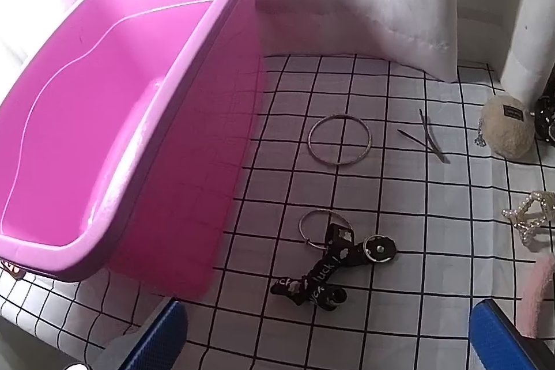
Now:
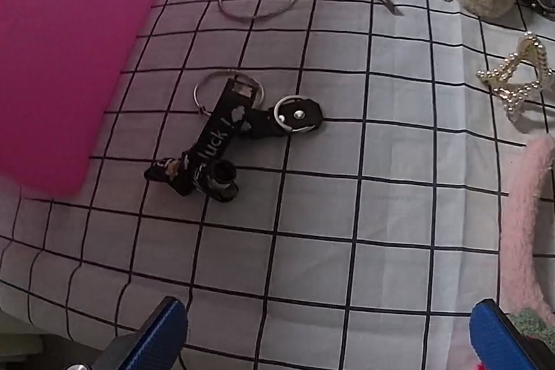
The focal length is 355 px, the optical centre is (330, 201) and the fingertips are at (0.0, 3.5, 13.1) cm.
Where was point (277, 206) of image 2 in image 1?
[366, 313]
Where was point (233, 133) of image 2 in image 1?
[339, 265]
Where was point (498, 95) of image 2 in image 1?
[516, 228]
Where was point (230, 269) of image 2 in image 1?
[335, 355]
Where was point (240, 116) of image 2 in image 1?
[345, 255]
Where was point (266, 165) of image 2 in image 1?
[358, 285]
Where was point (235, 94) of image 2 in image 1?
[341, 239]
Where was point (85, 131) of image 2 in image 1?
[207, 245]
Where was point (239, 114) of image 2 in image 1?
[345, 253]
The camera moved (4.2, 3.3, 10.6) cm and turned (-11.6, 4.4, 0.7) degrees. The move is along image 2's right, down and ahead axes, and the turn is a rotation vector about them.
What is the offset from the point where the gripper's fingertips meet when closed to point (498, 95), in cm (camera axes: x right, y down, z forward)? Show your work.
In image 1: (516, 228)
Lens distortion: too large to triangulate
Estimated depth ≈ 22.2 cm
Right of the camera ≈ 11.8 cm
Down from the camera ≈ -7.4 cm
Offset = (right, down, depth) - fingertips = (11.8, -7.4, 22.2) - (0.0, 3.5, 13.1) = (11.8, -10.9, 9.1) cm
If I closed now, would that point be between the fingertips? no
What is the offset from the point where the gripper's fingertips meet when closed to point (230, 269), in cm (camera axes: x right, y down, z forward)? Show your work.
In image 1: (335, 355)
Lens distortion: small
Without the rotation = (335, 355) rotated by (11.6, -4.4, -0.7) degrees = (310, 276)
Shift in x = 310 - 230 = 80 px
Pixels from centre = 310 - 330 = -20 px
Depth = (focal length × move right - pixels from centre × move ahead) / shift = (355 × 4.2 - (-20) × 10.6) / 80 = (1491 - (-212)) / 80 = 1703 / 80 = 21.3 cm
Right of the camera ≈ -6.2 cm
Down from the camera ≈ 4.3 cm
Offset = (right, down, depth) - fingertips = (-6.2, 4.3, 21.3) - (0.0, 3.5, 13.1) = (-6.2, 0.8, 8.2) cm
If I closed now, would that point be between the fingertips? no
